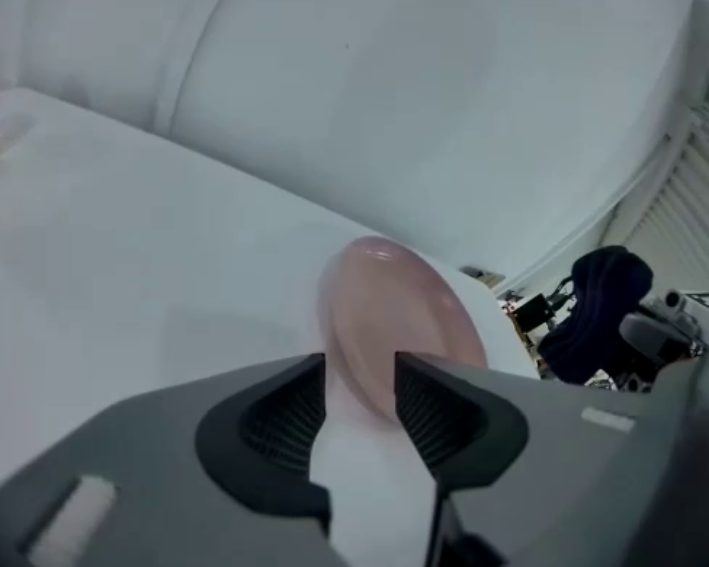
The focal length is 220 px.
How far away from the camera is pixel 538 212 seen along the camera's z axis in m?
0.67

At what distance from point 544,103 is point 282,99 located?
0.56 metres

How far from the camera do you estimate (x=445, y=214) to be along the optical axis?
1.738 feet

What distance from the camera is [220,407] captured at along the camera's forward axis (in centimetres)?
5.7

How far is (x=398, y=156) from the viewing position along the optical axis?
1.179ft

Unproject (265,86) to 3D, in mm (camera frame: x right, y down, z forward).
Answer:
(-126, -256, 211)

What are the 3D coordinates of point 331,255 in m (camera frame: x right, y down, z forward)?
(-0.031, -0.038, 0.293)

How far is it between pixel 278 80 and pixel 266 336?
313 mm

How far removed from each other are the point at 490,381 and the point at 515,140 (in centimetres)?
57.9

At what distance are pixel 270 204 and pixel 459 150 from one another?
0.39 m

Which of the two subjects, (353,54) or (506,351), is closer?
(353,54)

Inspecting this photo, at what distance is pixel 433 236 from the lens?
0.60 metres

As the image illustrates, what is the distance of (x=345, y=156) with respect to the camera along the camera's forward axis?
337 mm

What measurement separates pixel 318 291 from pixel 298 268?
3.5cm

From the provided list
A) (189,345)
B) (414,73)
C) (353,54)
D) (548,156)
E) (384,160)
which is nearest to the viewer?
(189,345)

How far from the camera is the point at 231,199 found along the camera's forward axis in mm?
222

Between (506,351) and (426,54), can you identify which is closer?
(426,54)

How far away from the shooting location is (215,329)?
0.15 meters

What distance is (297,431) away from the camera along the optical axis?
88mm

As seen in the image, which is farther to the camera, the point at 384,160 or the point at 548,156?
the point at 548,156

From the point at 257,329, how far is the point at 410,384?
13.8cm

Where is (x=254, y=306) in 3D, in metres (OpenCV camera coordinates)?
(-0.089, 0.022, 0.191)

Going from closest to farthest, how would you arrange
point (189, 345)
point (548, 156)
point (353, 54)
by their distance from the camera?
point (189, 345), point (353, 54), point (548, 156)
